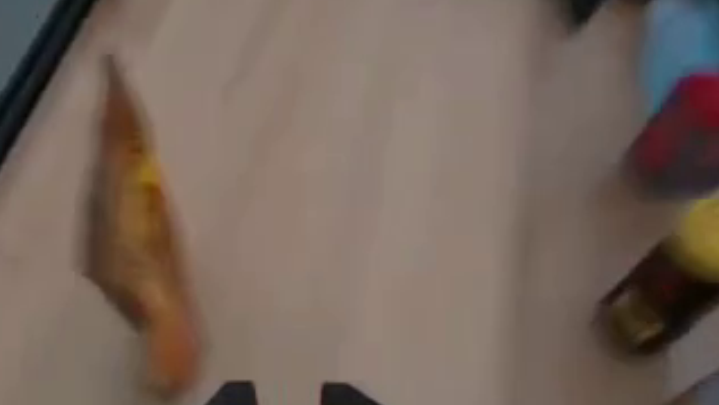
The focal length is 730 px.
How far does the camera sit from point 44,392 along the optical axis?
0.267 meters

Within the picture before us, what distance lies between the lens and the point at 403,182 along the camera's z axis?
14.30 inches

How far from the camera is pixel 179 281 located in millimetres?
267

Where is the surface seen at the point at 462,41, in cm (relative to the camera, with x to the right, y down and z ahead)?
(5.4, -8.7, 43.1)

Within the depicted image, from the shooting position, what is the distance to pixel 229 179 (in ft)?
1.143

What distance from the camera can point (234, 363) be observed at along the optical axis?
0.291 m

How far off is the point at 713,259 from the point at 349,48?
220 millimetres

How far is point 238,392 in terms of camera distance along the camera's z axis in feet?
0.315

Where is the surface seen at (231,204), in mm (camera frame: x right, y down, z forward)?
(-60, 1, 340)

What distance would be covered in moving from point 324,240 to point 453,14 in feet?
0.580

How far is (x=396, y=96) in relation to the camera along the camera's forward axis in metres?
0.398

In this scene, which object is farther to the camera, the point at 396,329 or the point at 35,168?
the point at 35,168

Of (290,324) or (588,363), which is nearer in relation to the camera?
(290,324)

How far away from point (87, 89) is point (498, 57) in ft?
1.045

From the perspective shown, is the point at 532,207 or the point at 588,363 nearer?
the point at 588,363

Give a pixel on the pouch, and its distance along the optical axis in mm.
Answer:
(134,238), 234 mm

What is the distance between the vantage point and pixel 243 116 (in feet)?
1.229

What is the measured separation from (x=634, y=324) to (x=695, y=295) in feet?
0.162
